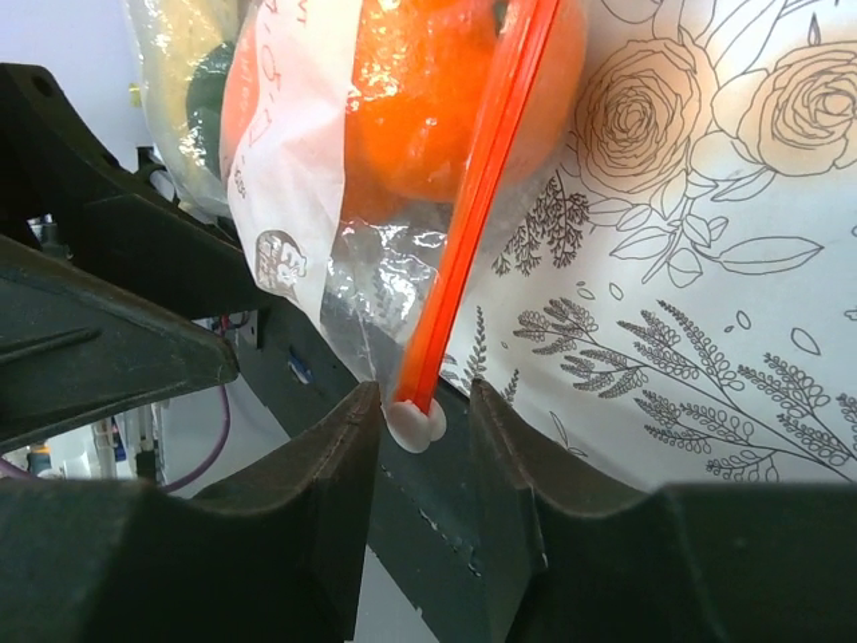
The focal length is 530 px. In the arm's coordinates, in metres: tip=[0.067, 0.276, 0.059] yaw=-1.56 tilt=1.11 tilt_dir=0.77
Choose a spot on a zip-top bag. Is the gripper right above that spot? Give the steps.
Zip-top bag: at (358, 275)
Going straight down, the gripper lands at: (424, 395)
Error right in the picture ~ -0.002 m
Error up in the picture ~ 0.034 m
Picture right, in the arm's axes = (cos(yaw), sin(yaw)) = (cos(-1.56), sin(-1.56)) = (0.011, -1.000)
Picture up, in the arm's axes = (-sin(yaw), cos(yaw)) = (1.000, 0.011)
Move = error right * picture right + error up * picture up = -0.002 * (0.011, -1.000) + 0.034 * (1.000, 0.011) = (0.034, 0.002) m
Target = tip + move = (0.067, 0.276) + (0.034, 0.002) = (0.101, 0.278) m
Distance to move = sqrt(0.034**2 + 0.002**2) = 0.034 m
Lined up (within 0.02 m)? 0.034 >= 0.02, so no
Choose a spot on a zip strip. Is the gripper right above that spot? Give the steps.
Zip strip: at (486, 188)
Going straight down, the gripper lands at: (424, 395)
Error right in the picture ~ 0.031 m
Error up in the picture ~ 0.054 m
Picture right, in the arm's axes = (cos(yaw), sin(yaw)) = (cos(-1.56), sin(-1.56)) = (0.011, -1.000)
Picture up, in the arm's axes = (-sin(yaw), cos(yaw)) = (1.000, 0.011)
Move = error right * picture right + error up * picture up = 0.031 * (0.011, -1.000) + 0.054 * (1.000, 0.011) = (0.054, -0.030) m
Target = tip + move = (0.067, 0.276) + (0.054, -0.030) = (0.121, 0.246) m
Distance to move = sqrt(0.054**2 + (-0.030)**2) = 0.062 m
Lined up (within 0.02 m)? 0.062 >= 0.02, so no
